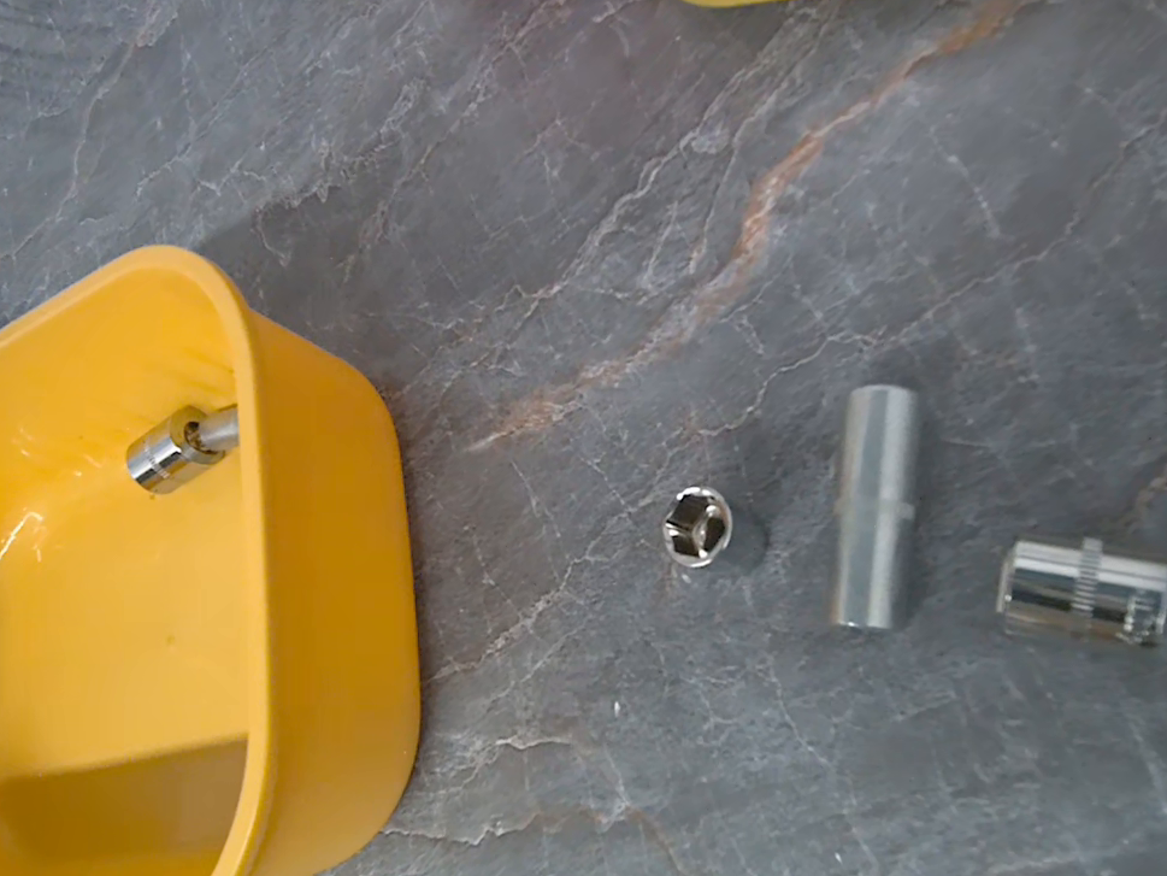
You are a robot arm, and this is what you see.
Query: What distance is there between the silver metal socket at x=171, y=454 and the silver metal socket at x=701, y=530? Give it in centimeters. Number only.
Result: 19.7
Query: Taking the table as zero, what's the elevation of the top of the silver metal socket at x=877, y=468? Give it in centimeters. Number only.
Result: 1.5
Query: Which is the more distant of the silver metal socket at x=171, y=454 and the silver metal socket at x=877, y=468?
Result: silver metal socket at x=171, y=454
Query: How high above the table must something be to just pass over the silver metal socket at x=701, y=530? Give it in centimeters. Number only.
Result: 2.4
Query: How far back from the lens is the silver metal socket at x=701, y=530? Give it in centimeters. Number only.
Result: 17.5
